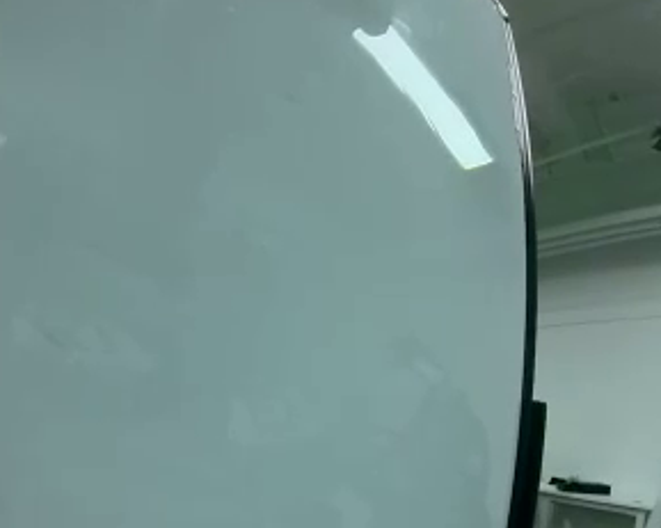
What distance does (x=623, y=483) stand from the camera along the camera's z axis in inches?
65.34

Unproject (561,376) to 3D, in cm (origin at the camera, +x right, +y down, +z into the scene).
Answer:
(188.1, 78.5, 236.5)

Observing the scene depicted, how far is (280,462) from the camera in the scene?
0.12 metres

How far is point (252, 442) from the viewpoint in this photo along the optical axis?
0.11 meters

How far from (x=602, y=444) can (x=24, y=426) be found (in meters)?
3.05

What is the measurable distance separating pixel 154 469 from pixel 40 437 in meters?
0.04

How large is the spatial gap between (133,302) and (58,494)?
0.06 m

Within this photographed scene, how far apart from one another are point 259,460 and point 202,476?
2.3 centimetres

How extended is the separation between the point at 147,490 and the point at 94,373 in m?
0.04

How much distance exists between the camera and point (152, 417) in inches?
3.65

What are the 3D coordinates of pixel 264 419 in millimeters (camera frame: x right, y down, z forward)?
(-25, 56, 116)

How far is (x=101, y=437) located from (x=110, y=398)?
12mm

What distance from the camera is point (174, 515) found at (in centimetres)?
8.6

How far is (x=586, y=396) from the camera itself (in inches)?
84.82

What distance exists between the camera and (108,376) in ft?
0.29

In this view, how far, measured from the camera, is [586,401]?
7.020 ft

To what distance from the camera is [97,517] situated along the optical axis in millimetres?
72

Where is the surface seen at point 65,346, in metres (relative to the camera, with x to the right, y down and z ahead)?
(-0.076, 0.018, 0.084)
